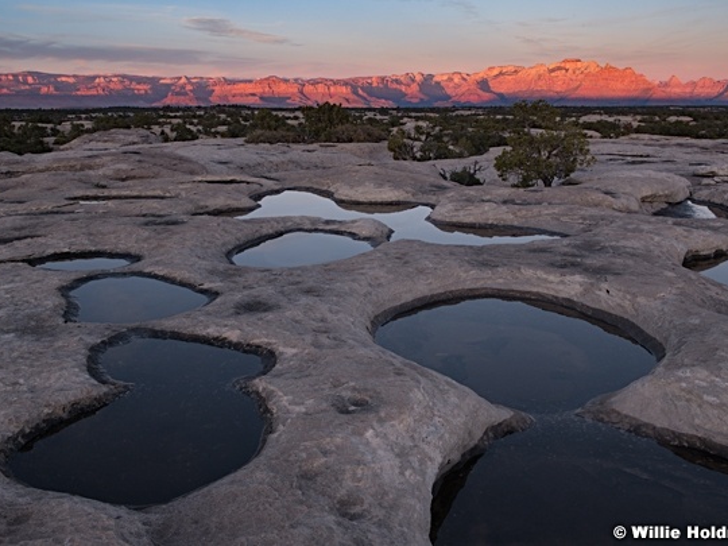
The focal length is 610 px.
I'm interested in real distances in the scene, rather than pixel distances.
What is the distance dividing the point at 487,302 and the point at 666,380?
5259 mm

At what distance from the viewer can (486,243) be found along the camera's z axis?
19.7 meters

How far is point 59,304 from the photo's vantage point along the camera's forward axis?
40.6 feet

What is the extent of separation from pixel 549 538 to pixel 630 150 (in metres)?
40.0

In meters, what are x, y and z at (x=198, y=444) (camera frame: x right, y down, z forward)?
(-2.25, 2.33, 8.33)

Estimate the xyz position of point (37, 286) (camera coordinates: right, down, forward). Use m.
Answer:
(-7.07, 0.29, 13.23)

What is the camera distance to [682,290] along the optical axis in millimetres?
13102

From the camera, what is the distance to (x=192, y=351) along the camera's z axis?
10.8m

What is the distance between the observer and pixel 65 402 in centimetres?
867

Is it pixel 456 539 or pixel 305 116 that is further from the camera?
pixel 305 116

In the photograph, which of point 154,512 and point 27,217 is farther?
point 27,217

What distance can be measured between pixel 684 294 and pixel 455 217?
10452mm

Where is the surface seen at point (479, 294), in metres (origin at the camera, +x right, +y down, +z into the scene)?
(2.73, 0.51, 14.43)

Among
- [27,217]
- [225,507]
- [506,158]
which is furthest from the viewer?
[506,158]

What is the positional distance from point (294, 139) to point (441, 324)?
124 ft

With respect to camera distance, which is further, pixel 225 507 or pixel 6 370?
pixel 6 370

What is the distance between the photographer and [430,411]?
835cm

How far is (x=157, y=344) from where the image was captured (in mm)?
11056

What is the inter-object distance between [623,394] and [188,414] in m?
6.72

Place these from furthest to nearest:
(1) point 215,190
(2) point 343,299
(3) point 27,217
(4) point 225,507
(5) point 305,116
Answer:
(5) point 305,116, (1) point 215,190, (3) point 27,217, (2) point 343,299, (4) point 225,507

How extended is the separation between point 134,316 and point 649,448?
9789 mm

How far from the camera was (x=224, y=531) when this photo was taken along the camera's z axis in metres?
5.89

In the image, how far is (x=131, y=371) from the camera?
10.1 metres
